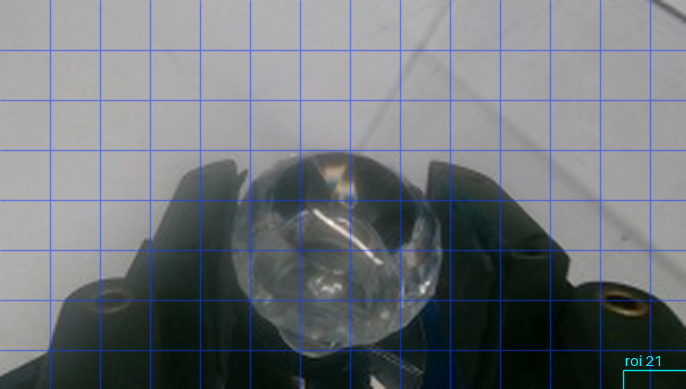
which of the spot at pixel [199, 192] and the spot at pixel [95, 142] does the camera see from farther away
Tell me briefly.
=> The spot at pixel [95, 142] lies farther out.
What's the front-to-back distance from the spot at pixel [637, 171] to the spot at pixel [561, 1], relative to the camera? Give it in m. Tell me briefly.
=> It's 0.05 m deeper.
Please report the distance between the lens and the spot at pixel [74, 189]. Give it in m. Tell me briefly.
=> 0.18 m, roughly.
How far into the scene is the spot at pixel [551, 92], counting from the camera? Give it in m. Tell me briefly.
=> That's 0.23 m.
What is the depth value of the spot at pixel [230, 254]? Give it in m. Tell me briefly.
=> The depth is 0.09 m.
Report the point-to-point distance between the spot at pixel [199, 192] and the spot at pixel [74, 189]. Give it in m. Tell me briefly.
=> Close to 0.11 m.
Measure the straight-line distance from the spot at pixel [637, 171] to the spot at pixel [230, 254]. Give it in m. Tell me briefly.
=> roughly 0.18 m
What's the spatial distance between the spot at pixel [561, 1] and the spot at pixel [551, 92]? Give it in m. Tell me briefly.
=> approx 0.06 m
